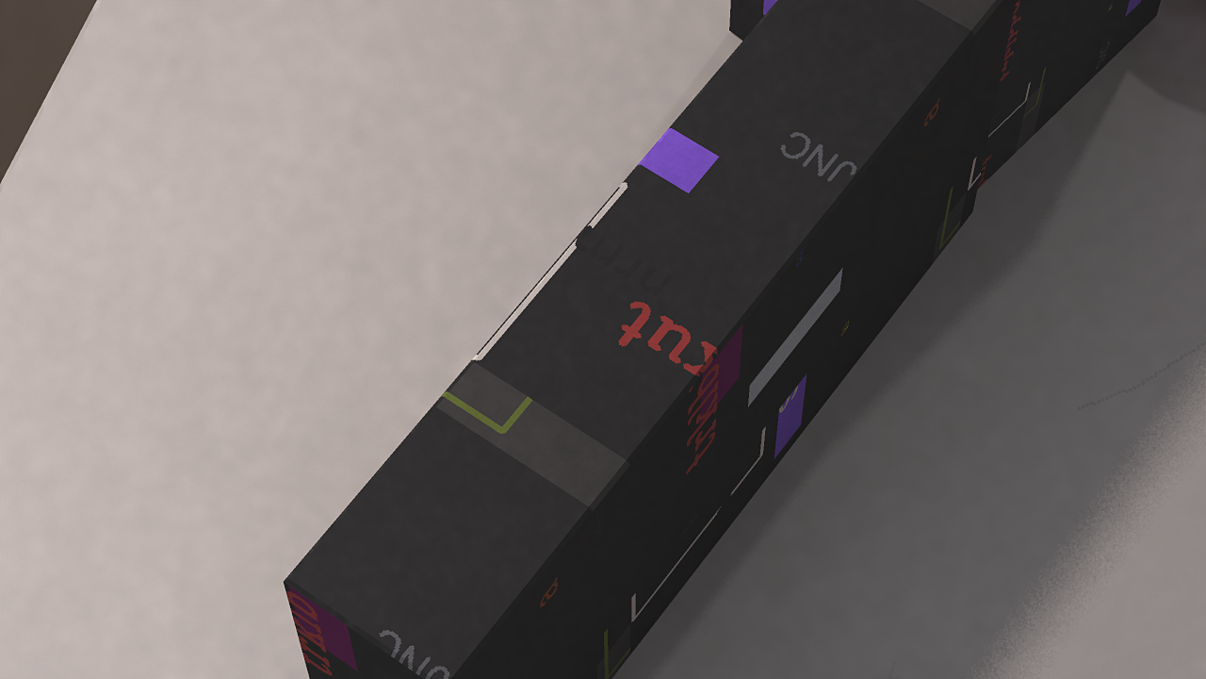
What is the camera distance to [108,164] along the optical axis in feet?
2.07

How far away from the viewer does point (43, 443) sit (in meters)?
0.60

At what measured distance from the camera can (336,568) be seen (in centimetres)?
48.2

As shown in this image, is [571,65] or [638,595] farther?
[571,65]

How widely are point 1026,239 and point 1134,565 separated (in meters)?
0.08

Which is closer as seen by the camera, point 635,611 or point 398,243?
point 635,611

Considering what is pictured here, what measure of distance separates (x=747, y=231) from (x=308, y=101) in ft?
0.53

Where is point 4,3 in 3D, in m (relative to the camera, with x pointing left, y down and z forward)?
(0.244, -0.137, 1.115)

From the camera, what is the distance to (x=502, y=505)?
0.49 m

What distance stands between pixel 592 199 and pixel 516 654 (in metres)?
0.16

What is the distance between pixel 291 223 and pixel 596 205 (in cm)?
7.0

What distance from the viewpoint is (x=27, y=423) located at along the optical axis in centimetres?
59.9

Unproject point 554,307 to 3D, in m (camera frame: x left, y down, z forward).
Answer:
(0.009, -0.006, 0.508)

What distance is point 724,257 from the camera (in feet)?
1.68

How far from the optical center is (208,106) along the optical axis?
0.64 metres

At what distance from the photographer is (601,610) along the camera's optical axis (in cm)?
53.1

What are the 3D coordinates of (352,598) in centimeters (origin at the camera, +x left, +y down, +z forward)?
(4.4, 4.5, 48.0)

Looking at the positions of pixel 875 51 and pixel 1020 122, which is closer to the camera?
pixel 875 51

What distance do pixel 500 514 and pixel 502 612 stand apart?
0.062ft

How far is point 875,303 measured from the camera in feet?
1.93

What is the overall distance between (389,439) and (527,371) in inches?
4.00
